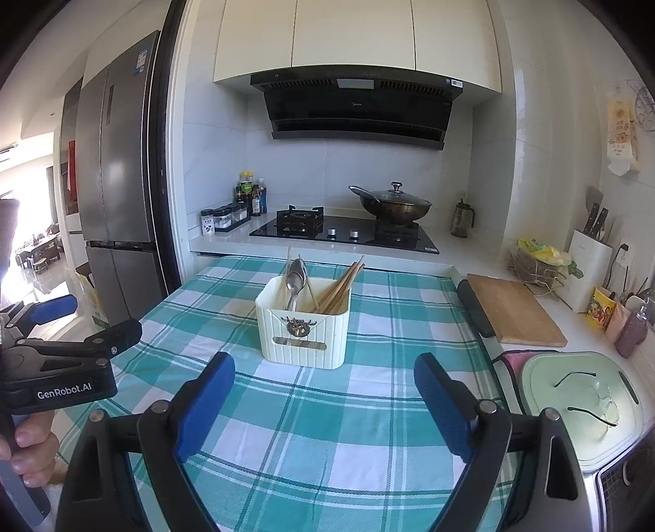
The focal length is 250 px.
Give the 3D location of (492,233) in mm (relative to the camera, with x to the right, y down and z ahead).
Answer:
(705, -206, 863)

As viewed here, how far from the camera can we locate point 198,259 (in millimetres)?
980

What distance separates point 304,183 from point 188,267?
76.0 centimetres

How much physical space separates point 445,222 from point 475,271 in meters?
0.61

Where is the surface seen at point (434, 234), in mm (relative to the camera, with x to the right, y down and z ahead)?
(538, -235, 1122)

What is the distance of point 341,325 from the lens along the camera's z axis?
15.96 inches

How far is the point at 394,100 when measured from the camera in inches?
34.31

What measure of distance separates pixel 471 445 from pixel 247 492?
310mm

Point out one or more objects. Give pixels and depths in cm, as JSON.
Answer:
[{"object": "wooden cutting board", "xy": [516, 308], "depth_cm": 49.0}, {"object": "wok", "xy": [389, 204], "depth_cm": 90.0}]

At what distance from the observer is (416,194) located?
122.2 cm

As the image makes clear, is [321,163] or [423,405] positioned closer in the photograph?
[423,405]

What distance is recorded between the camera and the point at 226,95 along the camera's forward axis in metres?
0.92

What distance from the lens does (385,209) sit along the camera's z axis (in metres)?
0.93

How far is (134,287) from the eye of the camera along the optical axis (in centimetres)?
106.1

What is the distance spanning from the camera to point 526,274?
65.6cm

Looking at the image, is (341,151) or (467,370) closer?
(467,370)

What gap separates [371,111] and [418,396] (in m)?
1.14

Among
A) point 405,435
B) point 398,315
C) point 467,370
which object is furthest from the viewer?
point 398,315
